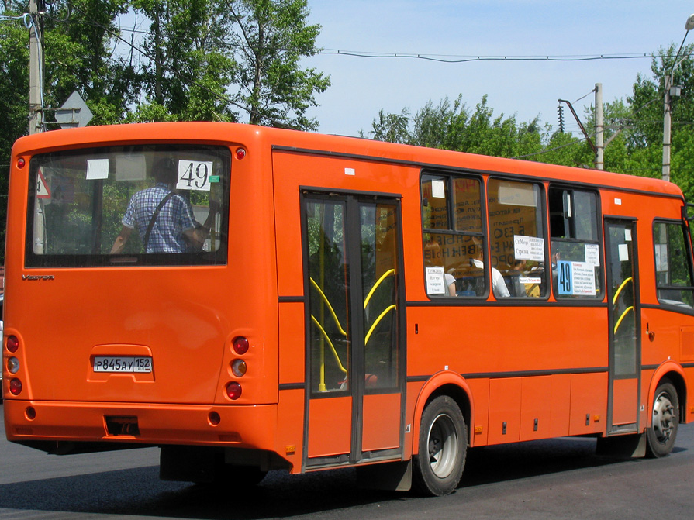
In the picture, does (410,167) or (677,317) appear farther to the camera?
(677,317)

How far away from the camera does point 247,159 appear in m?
7.42

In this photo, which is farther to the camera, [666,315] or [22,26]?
[22,26]

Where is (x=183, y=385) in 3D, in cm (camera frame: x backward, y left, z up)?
(-738, 115, -89)

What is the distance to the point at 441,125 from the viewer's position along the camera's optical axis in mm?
76241

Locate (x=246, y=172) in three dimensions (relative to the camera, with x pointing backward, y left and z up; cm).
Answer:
(-741, 71, 62)

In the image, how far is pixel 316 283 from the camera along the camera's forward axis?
7.82m

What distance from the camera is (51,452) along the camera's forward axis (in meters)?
8.15

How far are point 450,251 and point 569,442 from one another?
5515mm

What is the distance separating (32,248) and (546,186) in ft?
16.7

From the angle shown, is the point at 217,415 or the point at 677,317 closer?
the point at 217,415

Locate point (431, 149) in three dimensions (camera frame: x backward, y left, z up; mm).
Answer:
(-9054, -740, 970)

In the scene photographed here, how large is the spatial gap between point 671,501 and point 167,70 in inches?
1624

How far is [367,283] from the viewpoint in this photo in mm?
8284

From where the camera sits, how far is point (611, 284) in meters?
11.3

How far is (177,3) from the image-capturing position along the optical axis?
43.8 meters

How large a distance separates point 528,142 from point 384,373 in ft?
218

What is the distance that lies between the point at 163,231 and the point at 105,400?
130cm

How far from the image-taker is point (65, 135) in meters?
8.08

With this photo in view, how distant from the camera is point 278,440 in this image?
7336 millimetres

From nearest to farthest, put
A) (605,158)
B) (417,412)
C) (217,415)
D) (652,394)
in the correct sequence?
(217,415) < (417,412) < (652,394) < (605,158)

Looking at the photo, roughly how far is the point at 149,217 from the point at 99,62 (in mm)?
41226

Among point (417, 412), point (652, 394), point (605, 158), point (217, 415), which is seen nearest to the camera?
point (217, 415)
